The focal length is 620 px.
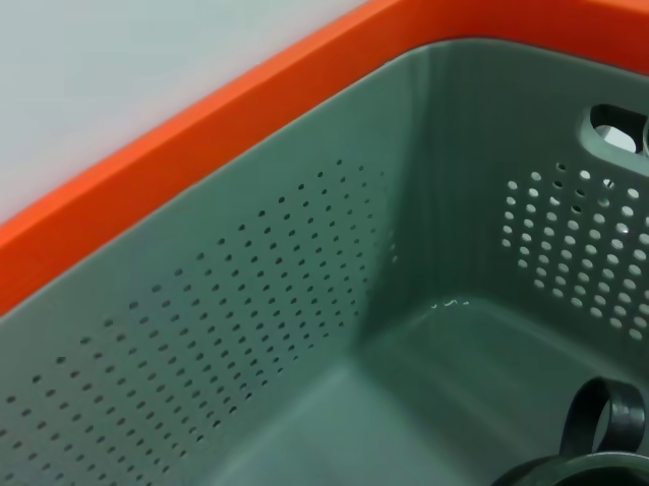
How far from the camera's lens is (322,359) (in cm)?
33.5

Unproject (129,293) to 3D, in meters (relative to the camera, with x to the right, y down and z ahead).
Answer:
(-0.070, 0.018, 0.223)

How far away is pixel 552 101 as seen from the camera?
247 millimetres

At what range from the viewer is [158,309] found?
0.24m

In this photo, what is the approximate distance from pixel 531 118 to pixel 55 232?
0.19 metres

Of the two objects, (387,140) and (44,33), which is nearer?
(44,33)

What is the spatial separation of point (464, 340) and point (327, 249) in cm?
10.9

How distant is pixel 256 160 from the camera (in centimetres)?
23.0

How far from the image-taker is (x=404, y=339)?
352 mm

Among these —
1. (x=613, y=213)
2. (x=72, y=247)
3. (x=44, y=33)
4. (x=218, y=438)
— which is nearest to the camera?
(x=44, y=33)

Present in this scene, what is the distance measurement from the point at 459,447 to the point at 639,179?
151mm

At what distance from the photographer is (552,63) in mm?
236

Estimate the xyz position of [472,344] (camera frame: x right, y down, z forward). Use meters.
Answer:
(0.081, 0.056, 0.342)

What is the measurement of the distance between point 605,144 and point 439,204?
8.2cm

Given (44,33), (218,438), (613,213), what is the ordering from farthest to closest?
1. (218,438)
2. (613,213)
3. (44,33)

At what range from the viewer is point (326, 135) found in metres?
0.25

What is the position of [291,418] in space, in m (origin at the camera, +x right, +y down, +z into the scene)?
(-0.018, 0.095, 0.334)

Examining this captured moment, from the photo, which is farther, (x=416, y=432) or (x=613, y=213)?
(x=416, y=432)

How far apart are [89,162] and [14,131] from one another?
0.080 feet

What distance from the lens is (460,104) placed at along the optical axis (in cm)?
26.6

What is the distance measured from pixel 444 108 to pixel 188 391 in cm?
16.7

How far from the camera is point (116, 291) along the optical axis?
21.8 centimetres
